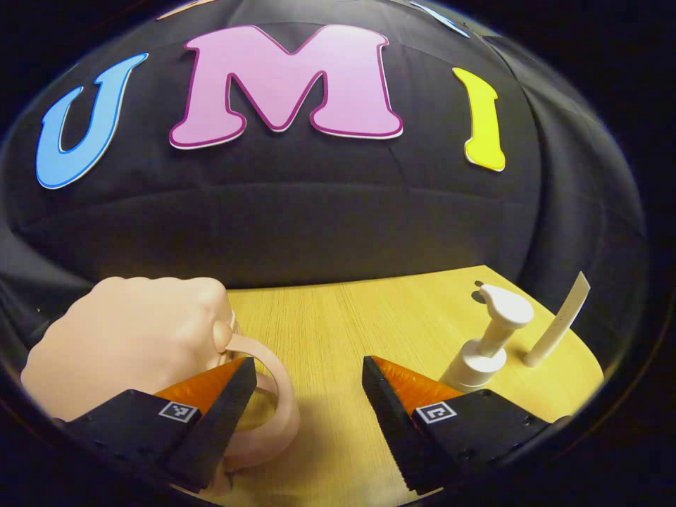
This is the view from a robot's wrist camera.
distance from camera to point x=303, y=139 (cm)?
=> I'd estimate 30.4 centimeters.
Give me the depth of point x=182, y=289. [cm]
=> It's roughly 20.5 centimeters from the lens.
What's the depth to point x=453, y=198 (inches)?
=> Somewhere near 16.5 inches.
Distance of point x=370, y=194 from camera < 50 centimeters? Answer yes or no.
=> Yes.
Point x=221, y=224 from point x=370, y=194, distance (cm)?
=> Roughly 26.1 centimeters.
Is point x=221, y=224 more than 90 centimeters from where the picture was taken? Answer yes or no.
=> No.
